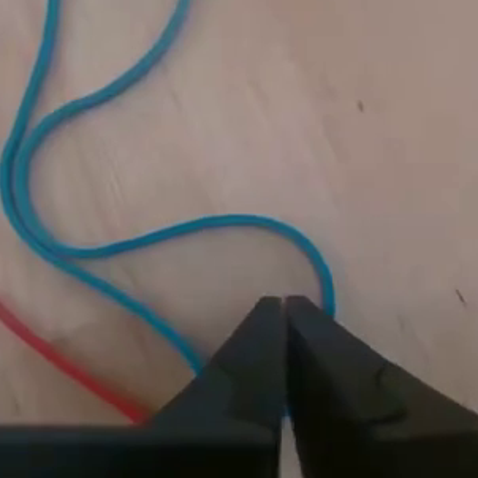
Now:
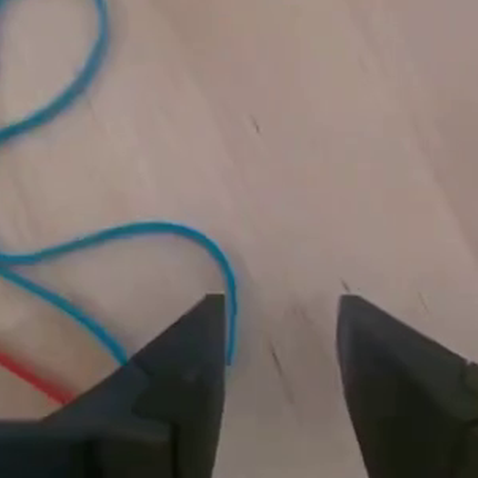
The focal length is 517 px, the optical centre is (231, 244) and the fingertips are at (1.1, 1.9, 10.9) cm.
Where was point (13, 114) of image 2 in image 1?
[81, 87]
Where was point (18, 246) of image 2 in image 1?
[84, 238]
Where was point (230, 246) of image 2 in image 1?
[325, 242]
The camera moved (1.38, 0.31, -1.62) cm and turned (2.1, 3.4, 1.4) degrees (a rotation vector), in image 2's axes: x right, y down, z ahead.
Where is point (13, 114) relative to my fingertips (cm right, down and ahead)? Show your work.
In image 1: (81, 87)
Lens distortion: small
Without the rotation = (81, 87) rotated by (-2.1, -3.4, -1.4) degrees = (45, 109)
Disparity in x = 45 - 13 = 32 px
Pixels from centre = 45 - 231 = -186 px
Depth = (focal length * move right - pixels from centre * move ahead) / disparity = (517 * 1.38 - (-186) * (-1.62)) / 32 = (713.46 - 301.32) / 32 = 412.14 / 32 = 12.9 cm
Right of the camera = (x - centre x) * depth / focal length = (13 - 231) * 12.9 / 517 = -5.4 cm
Down from the camera = (y - centre y) * depth / focal length = (114 - 244) * 12.9 / 517 = -3.2 cm
Offset = (right, down, depth) - fingertips = (-5.4, -3.2, 12.9) - (1.1, 1.9, 10.9) = (-6.5, -5.1, 2.0) cm
Between the fingers? no
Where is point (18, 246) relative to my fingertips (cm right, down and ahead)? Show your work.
In image 1: (84, 238)
Lens distortion: small
Without the rotation = (84, 238) rotated by (-2.1, -3.4, -1.4) degrees = (50, 261)
Disparity in x = 50 - 18 = 32 px
Pixels from centre = 50 - 231 = -181 px
Depth = (focal length * move right - pixels from centre * move ahead) / disparity = (517 * 1.38 - (-181) * (-1.62)) / 32 = (713.46 - 293.22) / 32 = 420.24 / 32 = 13.1 cm
Right of the camera = (x - centre x) * depth / focal length = (18 - 231) * 13.1 / 517 = -5.4 cm
Down from the camera = (y - centre y) * depth / focal length = (246 - 244) * 13.1 / 517 = 0.1 cm
Offset = (right, down, depth) - fingertips = (-5.4, 0.1, 13.1) - (1.1, 1.9, 10.9) = (-6.5, -1.8, 2.2) cm
Between the fingers? no
